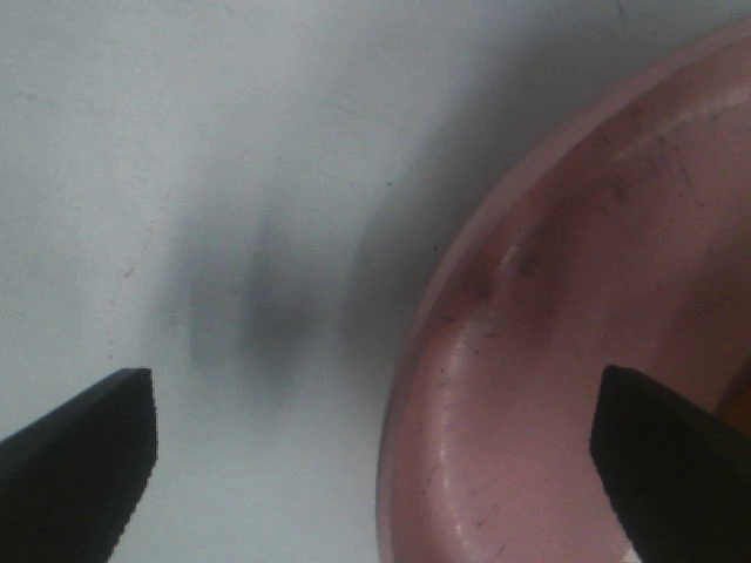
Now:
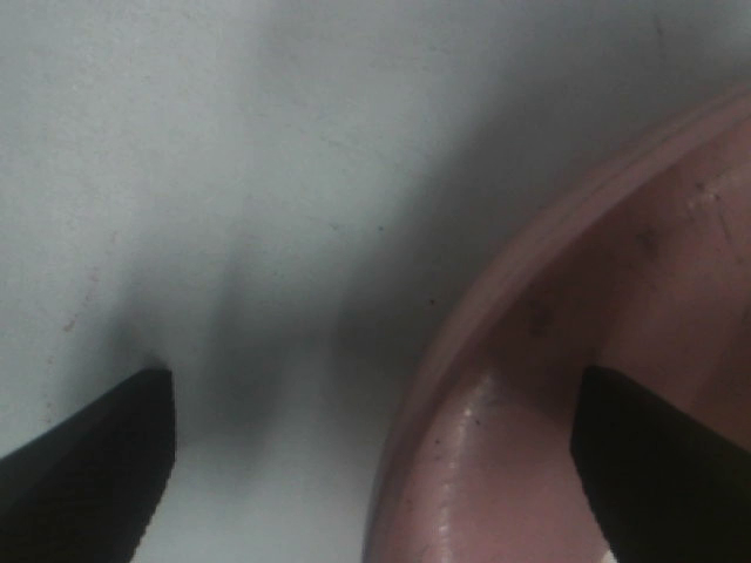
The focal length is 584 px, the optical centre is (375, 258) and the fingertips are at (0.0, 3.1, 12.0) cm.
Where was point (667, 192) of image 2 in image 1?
[630, 143]
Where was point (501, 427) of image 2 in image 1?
[497, 357]
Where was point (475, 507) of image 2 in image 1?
[476, 430]
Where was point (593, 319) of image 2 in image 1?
[570, 257]
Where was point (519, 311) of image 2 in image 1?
[507, 251]
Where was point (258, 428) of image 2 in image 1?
[286, 363]
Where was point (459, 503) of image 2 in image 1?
[461, 427]
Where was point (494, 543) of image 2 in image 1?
[495, 465]
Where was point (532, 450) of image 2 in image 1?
[522, 375]
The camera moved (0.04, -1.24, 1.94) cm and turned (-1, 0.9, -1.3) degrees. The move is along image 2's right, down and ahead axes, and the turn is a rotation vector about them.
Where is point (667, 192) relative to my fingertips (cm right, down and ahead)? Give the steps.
In image 1: (630, 143)
Lens distortion: small
Corrected for the turn = (630, 143) rotated by (1, -0.9, 1.3) degrees = (623, 139)
Shift in y = 139 - 192 = -53 px
Pixels from centre = 139 - 258 = -119 px
Depth = (focal length * move down - pixels from centre * move ahead) / shift = (584 * (-1.24) - (-119) * 1.94) / (-53) = (-724.16 - (-230.86)) / (-53) = -493.3 / (-53) = 9.3 cm
Right of the camera = (x - centre x) * depth / focal length = (667 - 375) * 9.3 / 584 = 4.7 cm
Down from the camera = (y - centre y) * depth / focal length = (192 - 258) * 9.3 / 584 = -1.1 cm
Offset = (right, down, depth) - fingertips = (4.7, -1.1, 9.3) - (0.0, 3.1, 12.0) = (4.7, -4.2, -2.7) cm
Between the fingers? no
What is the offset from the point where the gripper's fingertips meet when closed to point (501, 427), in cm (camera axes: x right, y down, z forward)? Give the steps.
In image 1: (497, 357)
Lens distortion: small
Corrected for the turn = (497, 357) rotated by (1, -0.9, 1.3) degrees = (485, 349)
Shift in y = 349 - 427 = -78 px
Pixels from centre = 349 - 258 = 91 px
Depth = (focal length * move down - pixels from centre * move ahead) / shift = (584 * (-1.24) - 91 * 1.94) / (-78) = (-724.16 - 176.54) / (-78) = -900.7 / (-78) = 11.5 cm
Right of the camera = (x - centre x) * depth / focal length = (501 - 375) * 11.5 / 584 = 2.5 cm
Down from the camera = (y - centre y) * depth / focal length = (427 - 258) * 11.5 / 584 = 3.3 cm
Offset = (right, down, depth) - fingertips = (2.5, 3.3, 11.5) - (0.0, 3.1, 12.0) = (2.5, 0.2, -0.5) cm
Between the fingers? maybe
